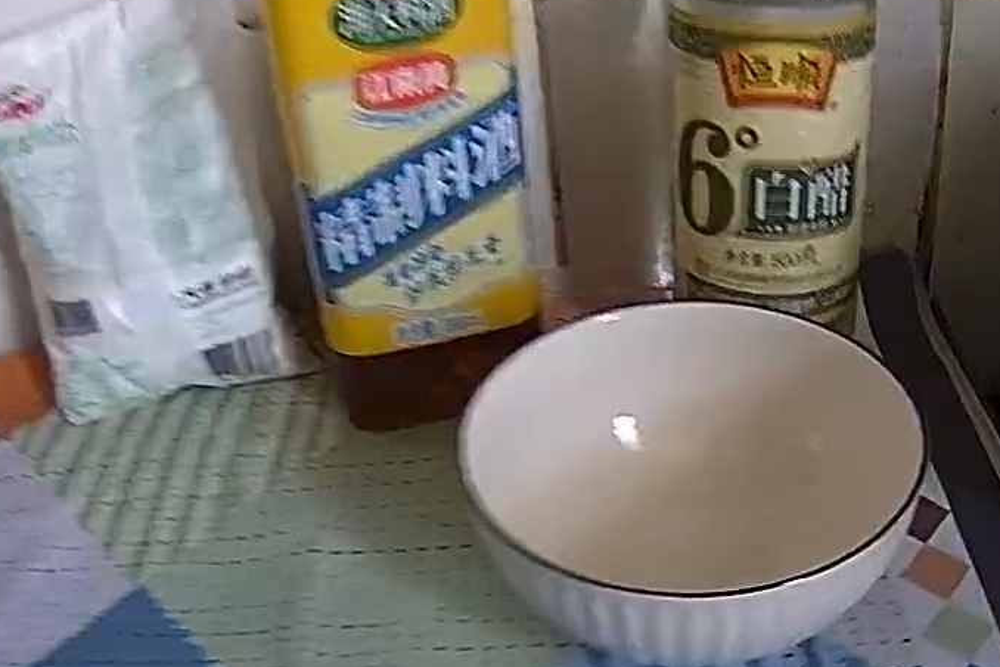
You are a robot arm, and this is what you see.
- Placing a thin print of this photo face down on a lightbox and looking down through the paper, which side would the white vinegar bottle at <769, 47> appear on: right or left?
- Left
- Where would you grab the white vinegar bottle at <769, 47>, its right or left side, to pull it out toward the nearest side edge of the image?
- Right
